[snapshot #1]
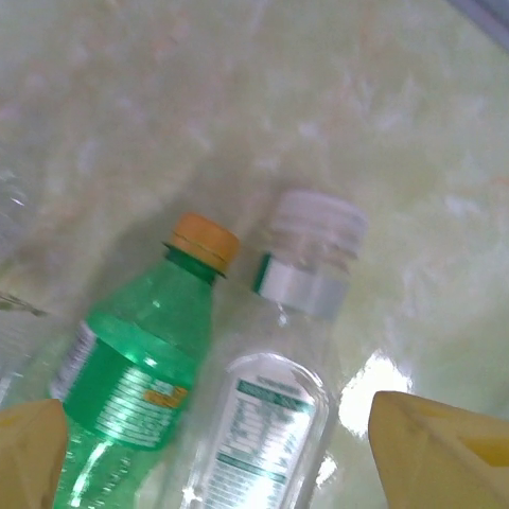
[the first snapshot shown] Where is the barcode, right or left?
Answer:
left
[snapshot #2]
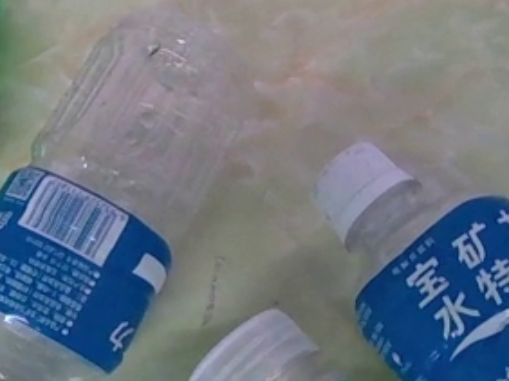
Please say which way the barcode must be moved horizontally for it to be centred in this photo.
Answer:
right
